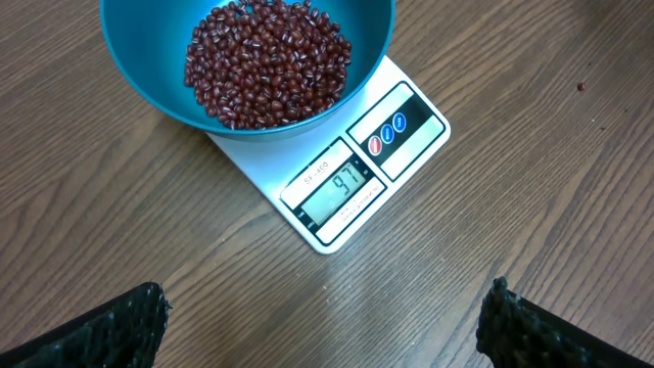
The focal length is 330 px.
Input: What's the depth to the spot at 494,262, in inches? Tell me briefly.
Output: From where the picture was taken, the spot at 494,262 is about 10.7 inches away.
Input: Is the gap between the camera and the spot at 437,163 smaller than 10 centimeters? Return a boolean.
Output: False
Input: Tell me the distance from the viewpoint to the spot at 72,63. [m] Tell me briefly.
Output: The camera sees the spot at 72,63 at a depth of 0.280 meters.
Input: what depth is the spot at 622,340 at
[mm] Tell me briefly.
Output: The camera sees the spot at 622,340 at a depth of 268 millimeters.
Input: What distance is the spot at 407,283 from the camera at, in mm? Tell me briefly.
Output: The spot at 407,283 appears at a camera distance of 264 millimeters.
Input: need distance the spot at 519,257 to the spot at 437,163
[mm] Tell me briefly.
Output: Going straight from the spot at 519,257 to the spot at 437,163 covers 103 millimeters.
